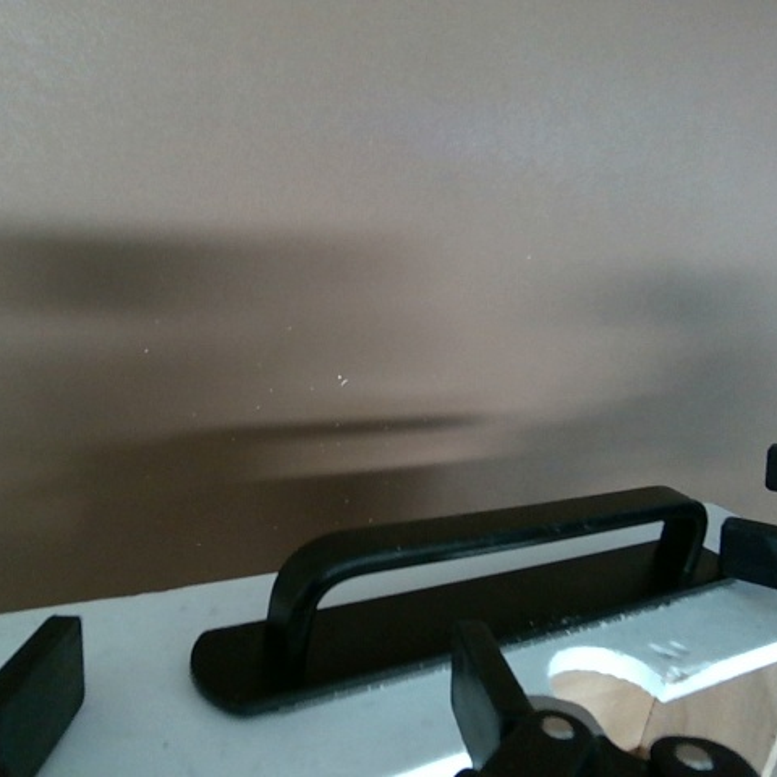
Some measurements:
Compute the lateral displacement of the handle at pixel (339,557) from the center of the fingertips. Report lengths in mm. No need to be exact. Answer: right by 19 millimetres
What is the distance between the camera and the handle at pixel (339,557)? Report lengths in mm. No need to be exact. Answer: 175 millimetres
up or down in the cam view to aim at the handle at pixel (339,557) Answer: up
